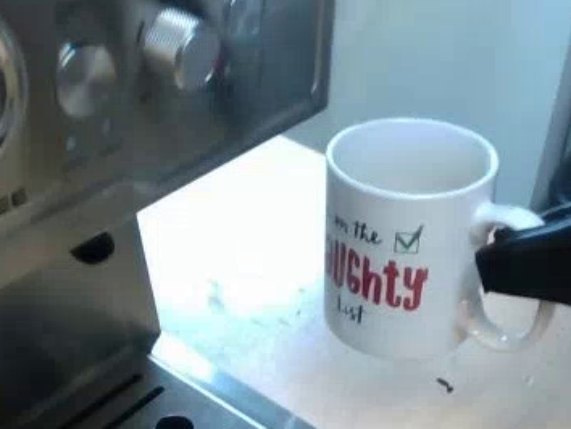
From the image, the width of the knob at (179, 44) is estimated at 0.9 in.
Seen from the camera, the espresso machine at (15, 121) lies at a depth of 9.6 in.
